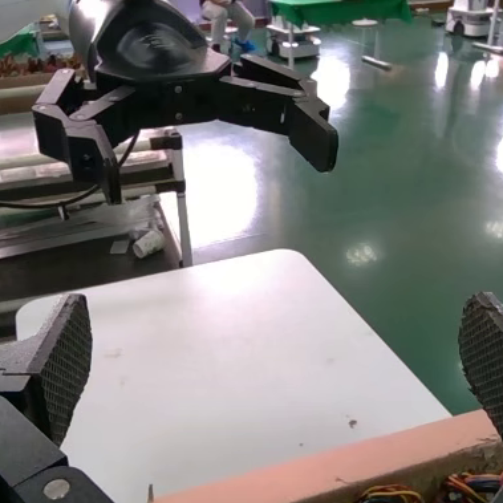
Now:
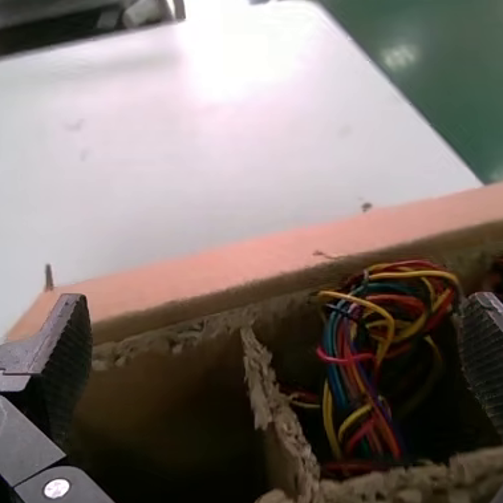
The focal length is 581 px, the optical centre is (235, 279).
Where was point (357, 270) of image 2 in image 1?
[363, 491]
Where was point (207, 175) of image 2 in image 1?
[225, 397]
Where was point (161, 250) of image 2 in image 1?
[192, 461]
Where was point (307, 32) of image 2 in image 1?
[295, 277]
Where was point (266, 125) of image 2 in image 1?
[268, 354]
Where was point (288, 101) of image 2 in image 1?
[284, 334]
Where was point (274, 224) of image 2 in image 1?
[281, 439]
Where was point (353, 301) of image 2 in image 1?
out of view
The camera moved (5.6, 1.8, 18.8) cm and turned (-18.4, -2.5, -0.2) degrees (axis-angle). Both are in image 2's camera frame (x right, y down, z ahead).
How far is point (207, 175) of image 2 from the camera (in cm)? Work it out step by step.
Match in image 1: (225, 397)
Lens distortion: small
Corrected for the turn = (225, 397) rotated by (18.4, 2.5, 0.2) degrees = (250, 208)
Parallax in x = 250 - 207 = 43 px
Pixels from centre = 250 - 235 = 15 px
Depth = (focal length · move right - pixels from centre · move ahead) / parallax = (581 · 5.6 - 15 · 18.8) / 43 = (3253.6 - 282) / 43 = 2971.6 / 43 = 69.1 cm
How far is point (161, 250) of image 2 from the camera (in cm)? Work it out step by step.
Match in image 1: (192, 461)
Lens distortion: small
Corrected for the turn = (192, 461) rotated by (18.4, 2.5, 0.2) degrees = (219, 268)
Parallax in x = 219 - 161 = 58 px
Pixels from centre = 219 - 235 = -16 px
Depth = (focal length · move right - pixels from centre · move ahead) / parallax = (581 · 5.6 - (-16) · 18.8) / 58 = (3253.6 - (-300.8)) / 58 = 3554.4 / 58 = 61.3 cm
